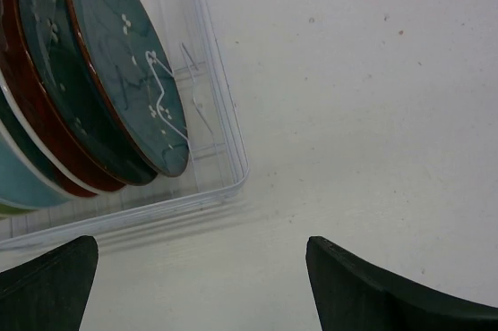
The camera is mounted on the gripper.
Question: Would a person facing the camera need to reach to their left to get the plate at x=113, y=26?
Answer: no

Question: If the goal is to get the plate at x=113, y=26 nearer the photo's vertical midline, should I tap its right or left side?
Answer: left

